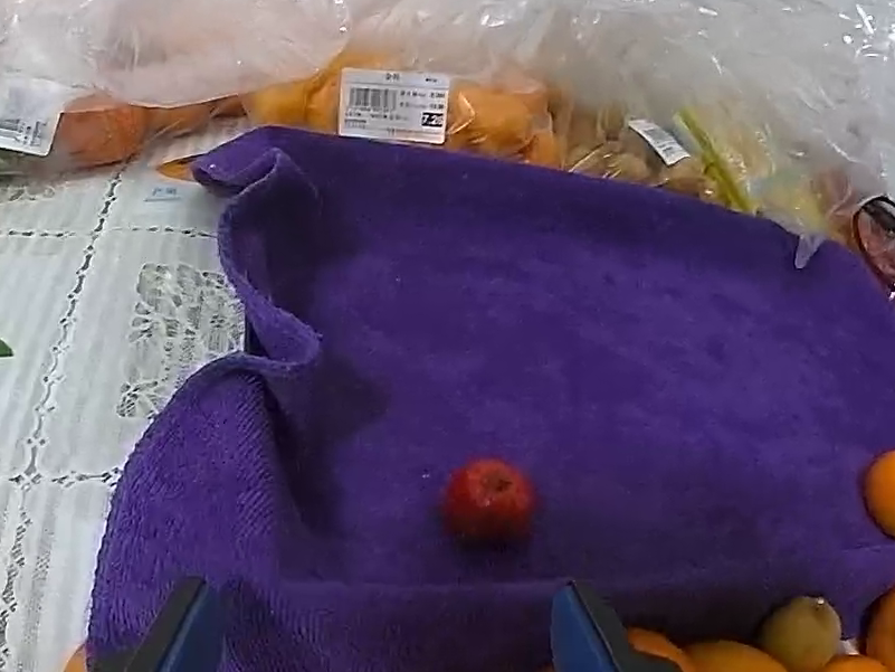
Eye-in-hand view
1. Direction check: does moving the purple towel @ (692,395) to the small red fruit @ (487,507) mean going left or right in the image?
left
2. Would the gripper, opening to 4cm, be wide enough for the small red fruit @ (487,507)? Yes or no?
Yes
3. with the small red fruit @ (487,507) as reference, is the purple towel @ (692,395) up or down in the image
up
